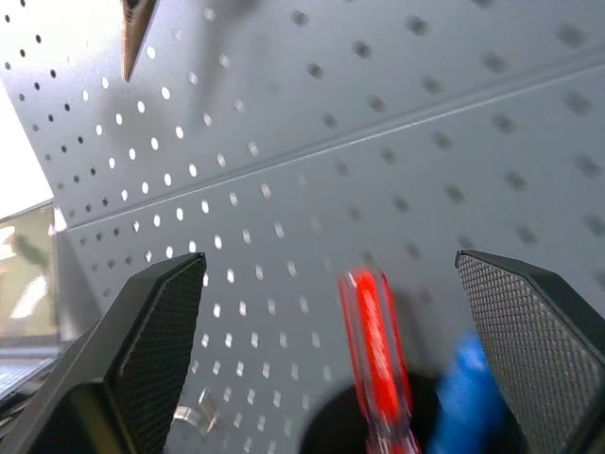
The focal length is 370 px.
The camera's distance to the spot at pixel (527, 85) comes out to 5.8 inches.
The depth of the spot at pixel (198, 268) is 3.8 inches.
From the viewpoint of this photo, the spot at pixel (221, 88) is 8.1 inches away.
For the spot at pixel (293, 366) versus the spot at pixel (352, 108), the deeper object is the spot at pixel (293, 366).
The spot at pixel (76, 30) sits 9.7 inches from the camera.
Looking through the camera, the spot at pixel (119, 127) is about 9.9 inches away.
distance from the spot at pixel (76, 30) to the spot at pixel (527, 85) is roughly 10.7 inches
